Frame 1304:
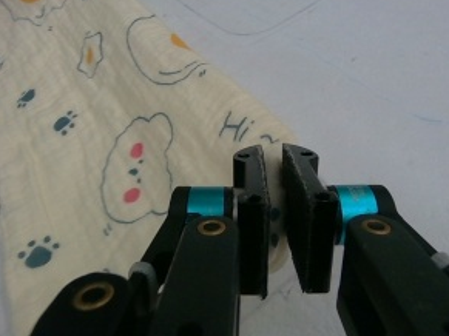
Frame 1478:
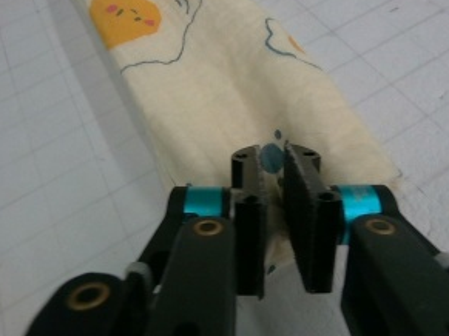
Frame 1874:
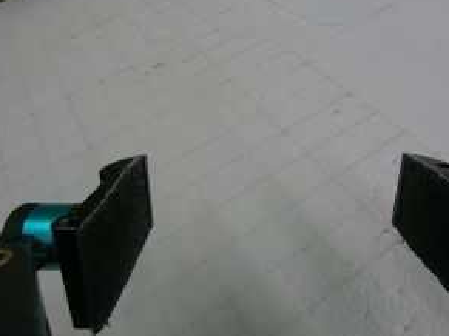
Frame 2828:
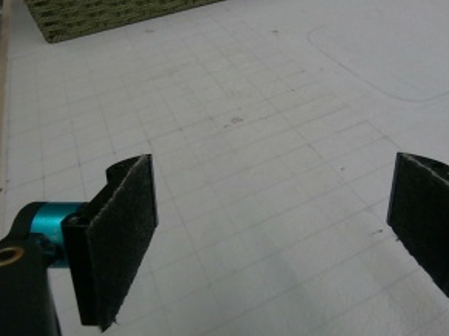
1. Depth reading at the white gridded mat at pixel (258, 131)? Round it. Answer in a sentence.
From the viewpoint of this photo, the white gridded mat at pixel (258, 131) is 24 cm away.
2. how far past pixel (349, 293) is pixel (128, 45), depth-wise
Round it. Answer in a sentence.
From the viewpoint, pixel (128, 45) is farther than pixel (349, 293) by approximately 20 cm.
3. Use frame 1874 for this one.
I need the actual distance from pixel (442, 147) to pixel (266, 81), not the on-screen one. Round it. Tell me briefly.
The estimated distance from pixel (266, 81) to pixel (442, 147) is 11 cm.
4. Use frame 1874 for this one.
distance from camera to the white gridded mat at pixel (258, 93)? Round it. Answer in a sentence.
Looking through the camera, the white gridded mat at pixel (258, 93) is about 20 cm away.
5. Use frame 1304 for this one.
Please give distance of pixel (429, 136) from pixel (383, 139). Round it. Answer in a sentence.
A straight line from pixel (429, 136) to pixel (383, 139) would be 2 cm long.
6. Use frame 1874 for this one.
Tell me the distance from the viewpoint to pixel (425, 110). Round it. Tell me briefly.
The range from the camera to pixel (425, 110) is 18 cm.
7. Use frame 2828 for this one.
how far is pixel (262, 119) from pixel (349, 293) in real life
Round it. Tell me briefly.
The distance separating pixel (349, 293) and pixel (262, 119) is roughly 13 cm.
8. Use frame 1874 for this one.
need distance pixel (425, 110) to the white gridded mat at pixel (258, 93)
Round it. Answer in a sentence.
distance from pixel (425, 110) to the white gridded mat at pixel (258, 93) is roughly 9 cm
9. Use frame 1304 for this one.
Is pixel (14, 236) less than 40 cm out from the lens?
Yes
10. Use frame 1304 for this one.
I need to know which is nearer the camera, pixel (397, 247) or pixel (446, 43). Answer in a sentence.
Out of pixel (397, 247) and pixel (446, 43), closest to the camera is pixel (397, 247).
